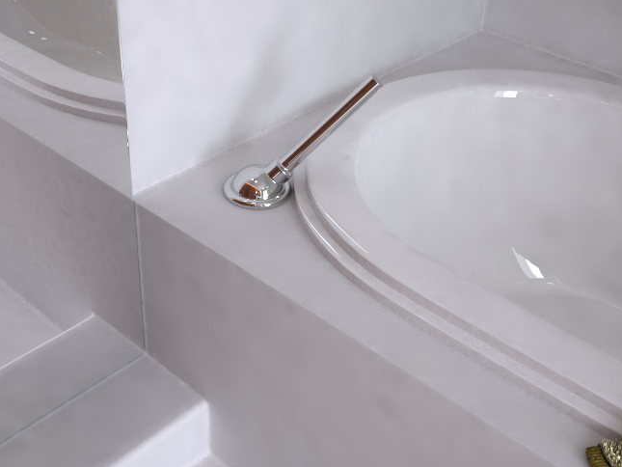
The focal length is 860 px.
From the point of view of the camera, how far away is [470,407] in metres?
1.03

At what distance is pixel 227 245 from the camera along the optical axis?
4.16 feet

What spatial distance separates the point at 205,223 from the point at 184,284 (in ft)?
0.36

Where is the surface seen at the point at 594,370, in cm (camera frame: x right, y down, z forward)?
(34, 16, 104)

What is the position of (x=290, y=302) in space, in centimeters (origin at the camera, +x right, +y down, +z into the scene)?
(-3, 9, 118)

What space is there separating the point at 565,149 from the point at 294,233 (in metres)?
0.71

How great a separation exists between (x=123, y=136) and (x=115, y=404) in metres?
0.46

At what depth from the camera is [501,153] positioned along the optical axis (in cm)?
175

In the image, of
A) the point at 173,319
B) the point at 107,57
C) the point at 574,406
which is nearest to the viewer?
the point at 574,406

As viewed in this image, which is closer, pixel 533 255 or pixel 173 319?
pixel 173 319

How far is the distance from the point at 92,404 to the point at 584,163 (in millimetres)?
1056

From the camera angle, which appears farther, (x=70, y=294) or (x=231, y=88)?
(x=231, y=88)

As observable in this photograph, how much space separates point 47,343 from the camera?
1.33 metres

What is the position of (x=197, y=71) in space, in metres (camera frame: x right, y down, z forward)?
(-0.18, -0.26, 1.36)

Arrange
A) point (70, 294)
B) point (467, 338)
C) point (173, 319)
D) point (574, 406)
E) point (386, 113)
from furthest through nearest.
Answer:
point (386, 113)
point (173, 319)
point (70, 294)
point (467, 338)
point (574, 406)

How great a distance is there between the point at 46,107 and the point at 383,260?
51cm

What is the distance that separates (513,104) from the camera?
1.71 m

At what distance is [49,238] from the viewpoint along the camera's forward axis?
1243 millimetres

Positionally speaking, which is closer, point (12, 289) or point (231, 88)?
point (12, 289)

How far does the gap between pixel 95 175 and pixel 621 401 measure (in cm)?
78

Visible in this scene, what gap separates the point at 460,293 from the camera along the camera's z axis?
1.15 m

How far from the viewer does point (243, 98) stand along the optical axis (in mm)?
1471

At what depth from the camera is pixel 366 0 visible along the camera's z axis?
5.32 feet
